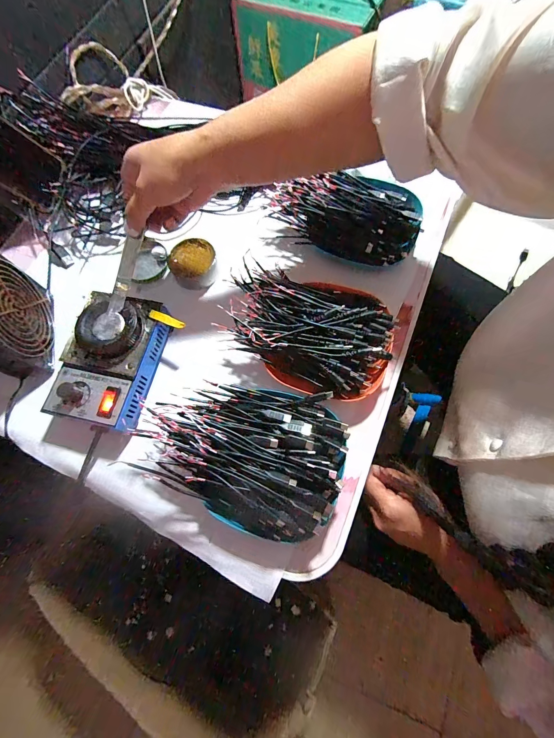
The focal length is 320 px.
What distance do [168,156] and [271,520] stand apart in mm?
337

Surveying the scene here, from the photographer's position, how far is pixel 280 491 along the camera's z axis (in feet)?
0.945

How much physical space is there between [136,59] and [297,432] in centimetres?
73.8

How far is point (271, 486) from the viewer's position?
289 mm

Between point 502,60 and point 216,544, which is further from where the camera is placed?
point 216,544

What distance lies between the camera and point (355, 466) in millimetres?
348

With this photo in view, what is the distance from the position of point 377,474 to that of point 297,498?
0.500ft

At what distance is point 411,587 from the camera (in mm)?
451

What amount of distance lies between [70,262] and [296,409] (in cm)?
38.9

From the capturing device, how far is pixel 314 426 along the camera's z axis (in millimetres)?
321

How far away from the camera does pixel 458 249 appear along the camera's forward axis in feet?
2.669

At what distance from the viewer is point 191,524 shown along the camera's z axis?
0.331 meters

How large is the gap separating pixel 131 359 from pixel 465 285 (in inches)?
19.23

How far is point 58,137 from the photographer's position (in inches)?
17.94

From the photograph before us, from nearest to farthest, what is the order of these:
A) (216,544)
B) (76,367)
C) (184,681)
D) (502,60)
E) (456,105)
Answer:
(502,60), (456,105), (216,544), (76,367), (184,681)

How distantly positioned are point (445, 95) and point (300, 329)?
8.70 inches

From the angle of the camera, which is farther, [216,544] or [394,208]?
[394,208]

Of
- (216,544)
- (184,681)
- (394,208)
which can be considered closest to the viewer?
(216,544)

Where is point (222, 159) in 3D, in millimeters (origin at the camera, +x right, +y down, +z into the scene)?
(-50, -190, 291)

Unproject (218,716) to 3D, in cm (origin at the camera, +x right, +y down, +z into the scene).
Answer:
(-8.6, 51.2, 47.0)

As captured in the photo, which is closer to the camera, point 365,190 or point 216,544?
point 216,544

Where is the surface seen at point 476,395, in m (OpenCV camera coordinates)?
(0.193, 0.026, 0.310)

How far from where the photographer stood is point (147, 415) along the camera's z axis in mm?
311
